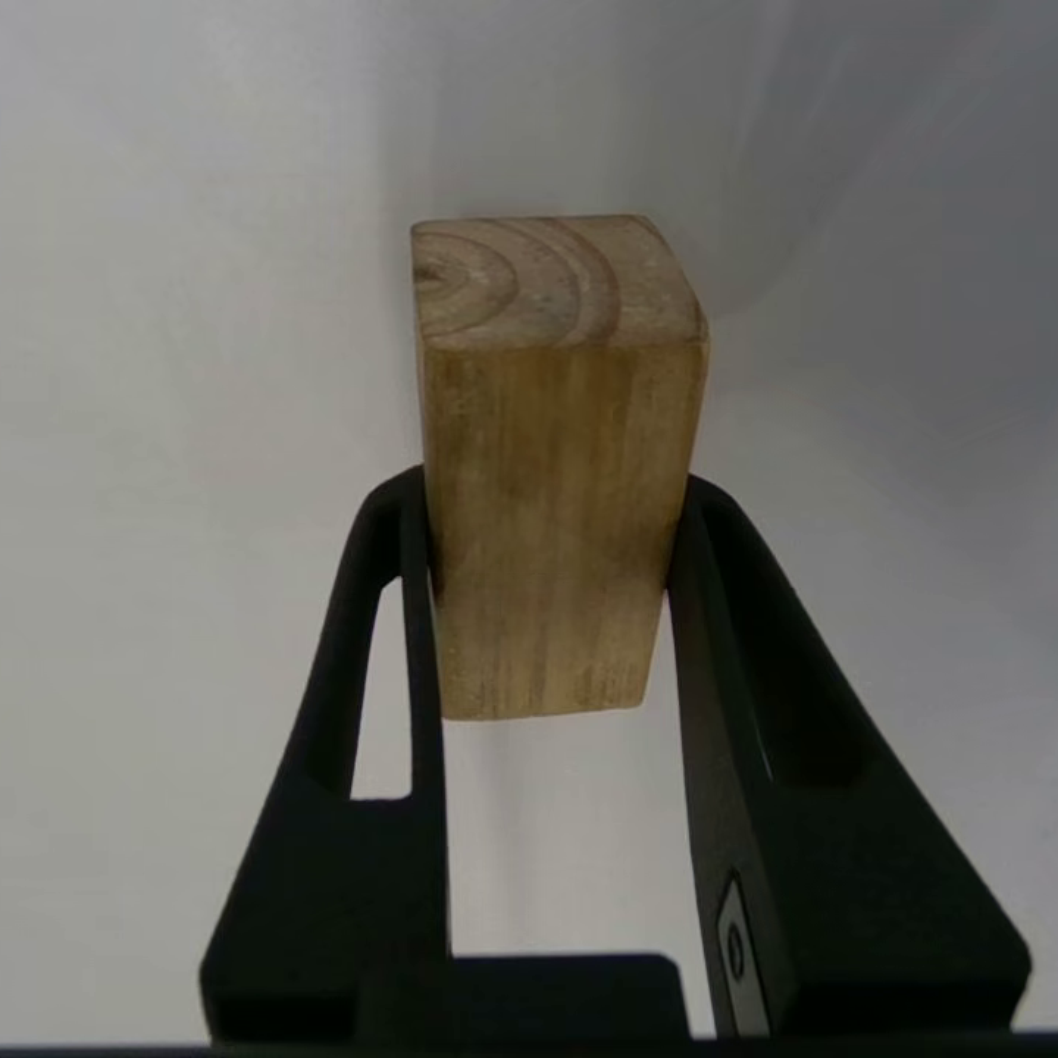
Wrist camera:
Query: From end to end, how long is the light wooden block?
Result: About 6.3 cm
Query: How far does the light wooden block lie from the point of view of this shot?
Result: About 10.0 cm
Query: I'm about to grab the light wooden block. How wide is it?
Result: About 2.9 cm
